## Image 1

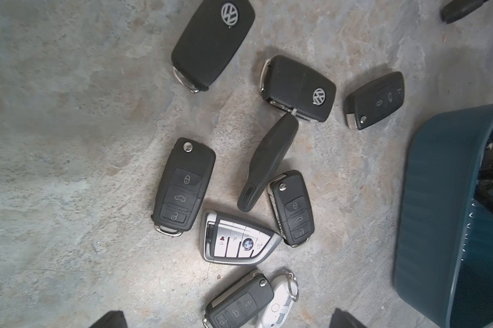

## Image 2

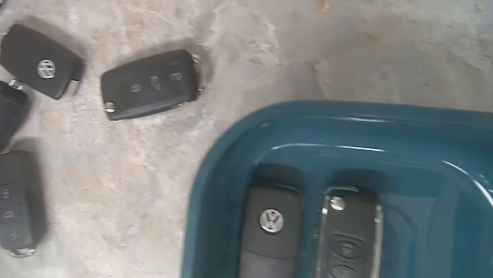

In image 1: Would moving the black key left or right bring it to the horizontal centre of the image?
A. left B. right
A.
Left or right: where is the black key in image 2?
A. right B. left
B.
